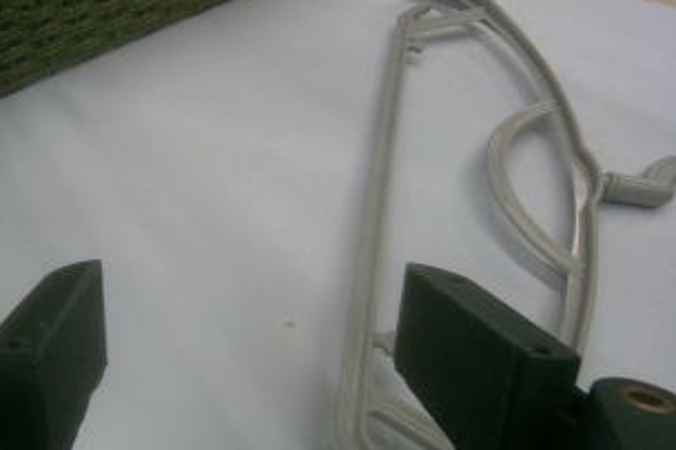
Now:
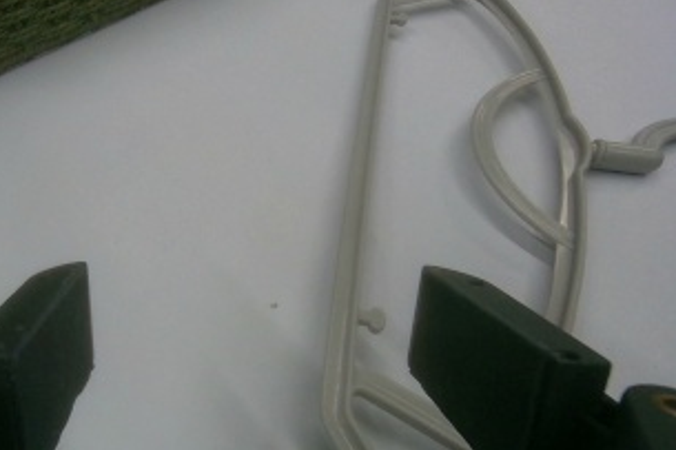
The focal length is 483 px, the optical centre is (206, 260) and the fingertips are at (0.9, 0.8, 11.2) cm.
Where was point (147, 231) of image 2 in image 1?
[164, 244]
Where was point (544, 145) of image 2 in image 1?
[557, 175]
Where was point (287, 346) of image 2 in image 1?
[302, 366]
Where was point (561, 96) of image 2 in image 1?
[574, 128]
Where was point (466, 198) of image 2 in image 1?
[480, 226]
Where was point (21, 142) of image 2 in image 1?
[44, 154]
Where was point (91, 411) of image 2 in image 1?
[105, 419]
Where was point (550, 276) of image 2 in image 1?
[561, 305]
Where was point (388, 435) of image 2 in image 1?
out of view
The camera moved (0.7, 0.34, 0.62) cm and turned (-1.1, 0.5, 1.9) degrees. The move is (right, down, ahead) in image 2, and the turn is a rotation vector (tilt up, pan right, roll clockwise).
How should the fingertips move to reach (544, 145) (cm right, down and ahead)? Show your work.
Match in image 1: (557, 175)
Lens distortion: small
With the camera's turn undone = (557, 175) rotated by (1.1, -0.5, -1.9) degrees = (549, 154)
Disparity in y = 154 - 145 = 9 px, too small to triangulate
Depth by eye: about 23.7 cm
Right of the camera: about 16.8 cm
Down from the camera: about -5.7 cm
From the fingertips = (right, down, depth) - fingertips = (16.8, -5.7, 23.7) - (0.9, 0.8, 11.2) = (15.9, -6.5, 12.5) cm
Between the fingers? no
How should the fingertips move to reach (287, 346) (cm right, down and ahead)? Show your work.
Match in image 1: (302, 366)
Lens distortion: small
With the camera's turn undone = (302, 366) rotated by (1.1, -0.5, -1.9) degrees = (301, 353)
Disparity in x = 301 - 287 = 14 px
Pixels from centre = 301 - 206 = 95 px
Depth = (focal length * move right - pixels from centre * move ahead) / disparity = (483 * 0.7 - 95 * 0.62) / 14 = (338.1 - 58.9) / 14 = 279.2 / 14 = 19.9 cm
Right of the camera = (x - centre x) * depth / focal length = (287 - 206) * 19.9 / 483 = 3.3 cm
Down from the camera = (y - centre y) * depth / focal length = (346 - 260) * 19.9 / 483 = 3.5 cm
From the fingertips = (right, down, depth) - fingertips = (3.3, 3.5, 19.9) - (0.9, 0.8, 11.2) = (2.4, 2.7, 8.7) cm
Between the fingers? no
